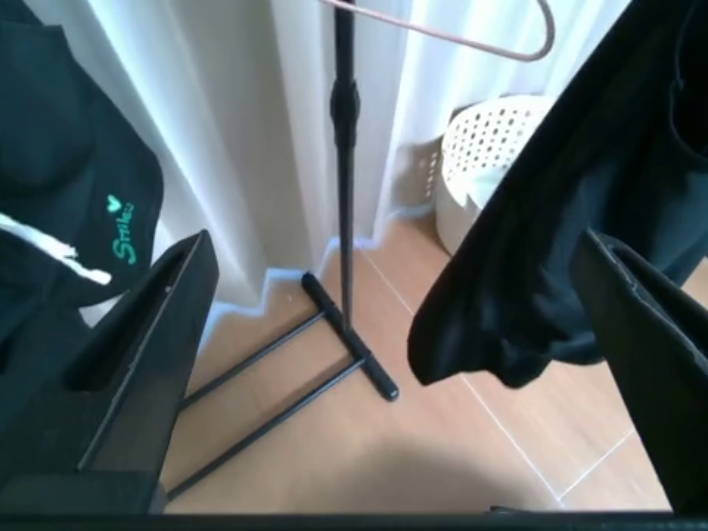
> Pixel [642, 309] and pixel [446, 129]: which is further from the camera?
Pixel [446, 129]
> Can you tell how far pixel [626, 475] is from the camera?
109.9 centimeters
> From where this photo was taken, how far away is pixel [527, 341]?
45.3 centimeters
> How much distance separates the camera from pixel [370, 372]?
118.0 centimeters
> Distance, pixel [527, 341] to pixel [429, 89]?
71.5 centimeters
